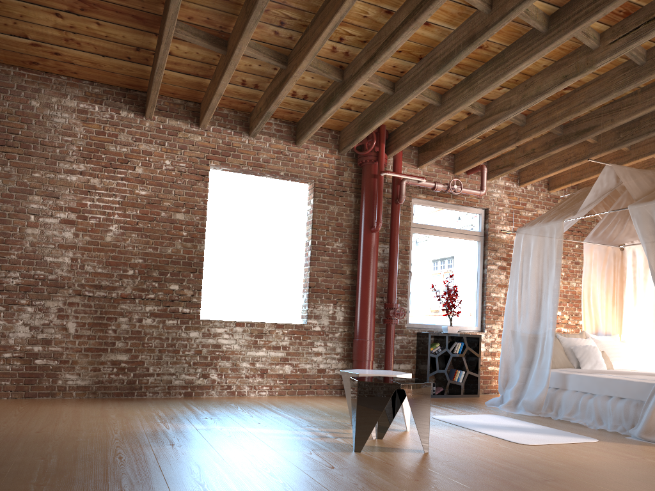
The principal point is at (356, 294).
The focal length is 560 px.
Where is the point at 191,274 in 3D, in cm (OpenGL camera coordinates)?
(-187, 22, -642)

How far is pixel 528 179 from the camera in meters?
8.27

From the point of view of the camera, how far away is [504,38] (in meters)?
5.06

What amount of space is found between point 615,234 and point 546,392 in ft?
8.20

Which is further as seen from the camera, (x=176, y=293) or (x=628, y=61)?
(x=176, y=293)

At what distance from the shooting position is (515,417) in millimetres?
5906

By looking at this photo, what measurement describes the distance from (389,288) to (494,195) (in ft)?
7.65

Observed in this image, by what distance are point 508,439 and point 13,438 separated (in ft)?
11.9

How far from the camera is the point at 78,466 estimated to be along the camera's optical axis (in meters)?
3.19

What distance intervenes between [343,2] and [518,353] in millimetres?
4172

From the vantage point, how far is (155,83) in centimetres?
548

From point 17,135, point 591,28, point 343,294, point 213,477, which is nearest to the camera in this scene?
point 213,477

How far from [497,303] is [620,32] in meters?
4.17

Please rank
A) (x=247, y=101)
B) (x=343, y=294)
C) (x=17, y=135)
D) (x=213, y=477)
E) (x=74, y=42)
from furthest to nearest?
1. (x=343, y=294)
2. (x=247, y=101)
3. (x=17, y=135)
4. (x=74, y=42)
5. (x=213, y=477)

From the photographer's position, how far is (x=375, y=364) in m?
7.34

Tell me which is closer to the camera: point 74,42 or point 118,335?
point 74,42

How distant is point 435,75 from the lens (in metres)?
5.21

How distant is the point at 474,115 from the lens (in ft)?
21.6

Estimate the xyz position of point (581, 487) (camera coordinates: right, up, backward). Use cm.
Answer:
(129, -110, -321)

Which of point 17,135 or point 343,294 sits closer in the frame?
point 17,135

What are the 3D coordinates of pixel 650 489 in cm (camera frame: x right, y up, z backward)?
(169, -112, -323)

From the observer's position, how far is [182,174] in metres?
6.42

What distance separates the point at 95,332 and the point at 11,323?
0.77m
